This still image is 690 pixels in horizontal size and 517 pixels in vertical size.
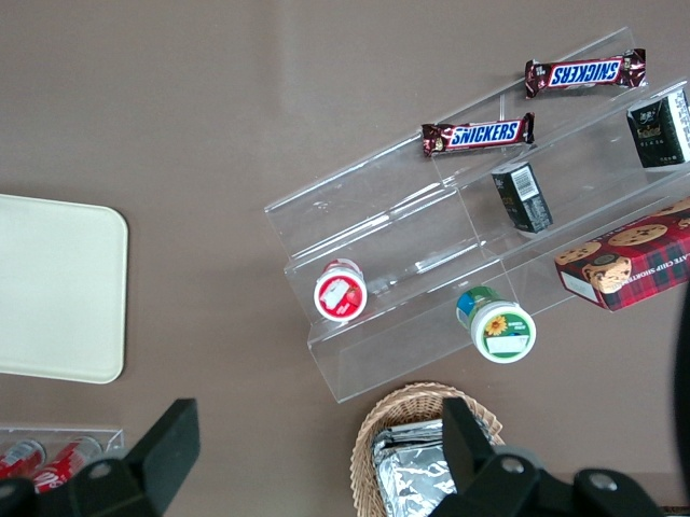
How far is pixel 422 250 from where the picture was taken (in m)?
0.573

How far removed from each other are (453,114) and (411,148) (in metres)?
0.066

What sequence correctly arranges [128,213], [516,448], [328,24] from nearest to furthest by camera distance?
[328,24] < [128,213] < [516,448]

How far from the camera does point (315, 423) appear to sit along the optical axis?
0.616 metres

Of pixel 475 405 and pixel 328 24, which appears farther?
pixel 475 405

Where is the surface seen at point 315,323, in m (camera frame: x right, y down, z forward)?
(-0.044, 0.083, 0.516)

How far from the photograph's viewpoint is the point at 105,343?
0.601 meters

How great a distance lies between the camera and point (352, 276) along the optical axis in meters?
0.402

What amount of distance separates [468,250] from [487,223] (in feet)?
0.144

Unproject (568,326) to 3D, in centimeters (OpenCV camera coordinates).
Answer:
(29.5, 9.7, 58.4)

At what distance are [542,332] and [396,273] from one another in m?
0.215

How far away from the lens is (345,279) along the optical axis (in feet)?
1.320

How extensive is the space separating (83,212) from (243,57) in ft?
0.963

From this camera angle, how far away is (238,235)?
0.572 m

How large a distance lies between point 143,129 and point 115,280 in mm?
206

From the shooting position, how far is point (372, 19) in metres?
0.524

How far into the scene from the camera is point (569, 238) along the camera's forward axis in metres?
0.547

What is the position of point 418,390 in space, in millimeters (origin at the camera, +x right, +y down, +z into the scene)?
(91, 184, 581)

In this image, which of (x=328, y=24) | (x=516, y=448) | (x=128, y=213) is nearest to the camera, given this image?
(x=328, y=24)

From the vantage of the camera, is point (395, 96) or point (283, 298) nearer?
point (395, 96)

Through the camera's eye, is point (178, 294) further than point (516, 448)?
No

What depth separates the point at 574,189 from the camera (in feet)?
1.811

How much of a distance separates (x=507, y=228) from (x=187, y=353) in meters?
0.470
